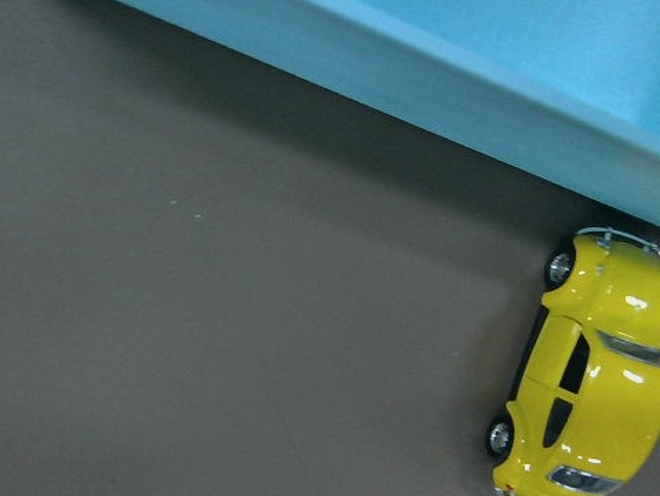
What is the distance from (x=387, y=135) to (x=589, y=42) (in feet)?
0.289

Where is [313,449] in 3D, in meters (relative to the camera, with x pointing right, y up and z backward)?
(-0.006, -0.075, -0.237)

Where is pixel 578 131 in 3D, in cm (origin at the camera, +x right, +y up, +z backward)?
(5.8, 2.7, -15.3)

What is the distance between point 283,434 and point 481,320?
0.286 ft

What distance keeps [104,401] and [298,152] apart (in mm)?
111

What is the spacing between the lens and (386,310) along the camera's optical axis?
23.9 centimetres

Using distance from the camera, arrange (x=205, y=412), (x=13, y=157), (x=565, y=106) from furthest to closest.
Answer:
(x=205, y=412)
(x=13, y=157)
(x=565, y=106)

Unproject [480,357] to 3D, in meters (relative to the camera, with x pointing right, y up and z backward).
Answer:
(0.058, -0.042, -0.250)

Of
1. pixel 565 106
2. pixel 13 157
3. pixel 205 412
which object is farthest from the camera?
pixel 205 412

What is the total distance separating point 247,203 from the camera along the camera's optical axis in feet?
0.734

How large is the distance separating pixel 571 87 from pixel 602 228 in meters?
0.055

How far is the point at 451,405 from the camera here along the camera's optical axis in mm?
249

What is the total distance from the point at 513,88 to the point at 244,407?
0.147m

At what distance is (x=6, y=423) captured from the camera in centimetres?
21.1

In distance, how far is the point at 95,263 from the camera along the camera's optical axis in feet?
0.701

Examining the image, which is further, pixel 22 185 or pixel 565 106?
pixel 22 185

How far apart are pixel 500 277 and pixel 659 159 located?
106 mm

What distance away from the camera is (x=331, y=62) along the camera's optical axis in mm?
179

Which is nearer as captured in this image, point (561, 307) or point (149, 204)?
point (149, 204)

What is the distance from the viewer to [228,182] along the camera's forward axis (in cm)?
22.2

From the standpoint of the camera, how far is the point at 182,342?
0.223 m

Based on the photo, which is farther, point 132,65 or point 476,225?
point 476,225

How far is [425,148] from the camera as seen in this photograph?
0.237m
